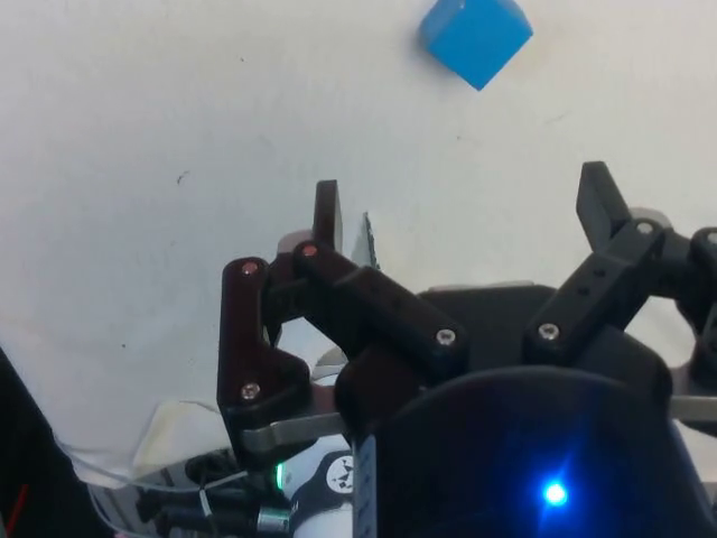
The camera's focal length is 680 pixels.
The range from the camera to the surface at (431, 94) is 51.1 cm.
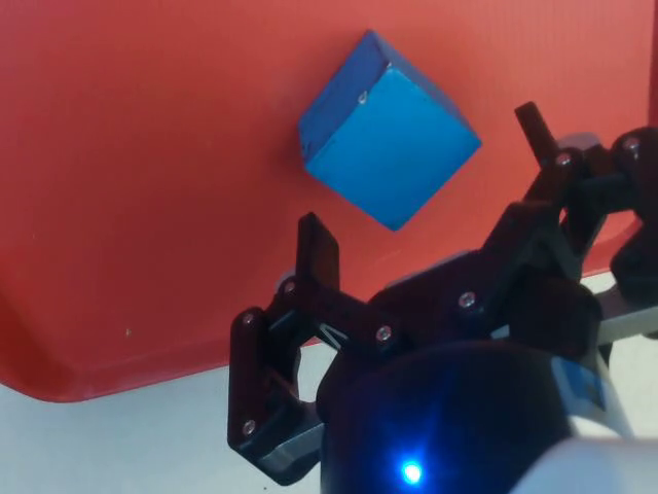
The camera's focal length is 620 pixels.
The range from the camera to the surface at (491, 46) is 26.4 cm.
